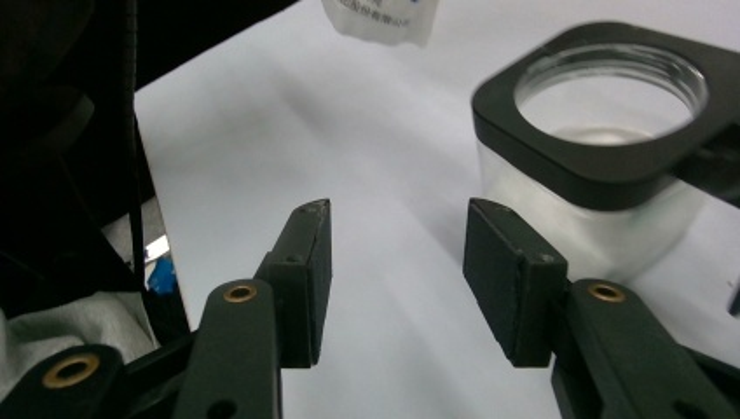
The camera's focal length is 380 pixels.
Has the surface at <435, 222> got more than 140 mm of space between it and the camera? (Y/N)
Y

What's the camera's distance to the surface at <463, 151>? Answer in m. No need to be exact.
0.24 m, roughly.

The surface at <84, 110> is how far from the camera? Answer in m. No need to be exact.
Somewhere near 0.31 m.

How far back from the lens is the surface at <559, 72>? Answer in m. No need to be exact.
0.16 m, roughly.

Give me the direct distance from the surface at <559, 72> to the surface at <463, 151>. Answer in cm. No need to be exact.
Best guess: 9 cm.

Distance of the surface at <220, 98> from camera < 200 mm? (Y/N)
N

